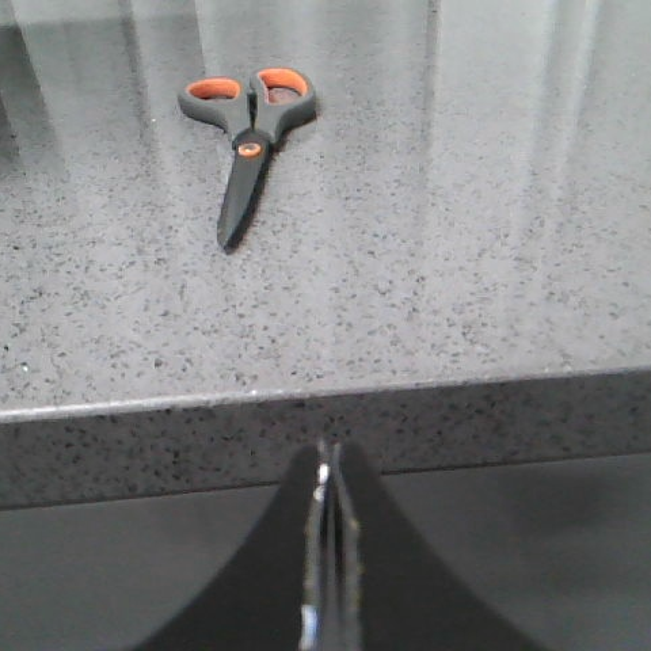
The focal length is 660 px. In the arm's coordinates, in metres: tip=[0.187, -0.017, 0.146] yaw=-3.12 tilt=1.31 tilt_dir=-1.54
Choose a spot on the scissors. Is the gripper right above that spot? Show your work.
Scissors: pixel (257, 111)
Going straight down, the gripper lands at: (345, 621)
Error right in the picture ≈ -0.036 m
Error up in the picture ≈ 0.284 m
Picture right, in the arm's axes = (cos(yaw), sin(yaw)) = (cos(-3.12), sin(-3.12)) = (-1.000, -0.022)
Picture up, in the arm's axes = (-sin(yaw), cos(yaw)) = (0.022, -1.000)
Move = error right × picture right + error up × picture up = -0.036 × (-1.000, -0.022) + 0.284 × (0.022, -1.000) = (0.042, -0.283) m
Target = tip + move = (0.187, -0.017) + (0.042, -0.283) = (0.229, -0.300) m
Length of the move = √(0.042² + (-0.283)²) = 0.286 m
Lined up (within 0.02 m)? 0.286 ≥ 0.02, so no
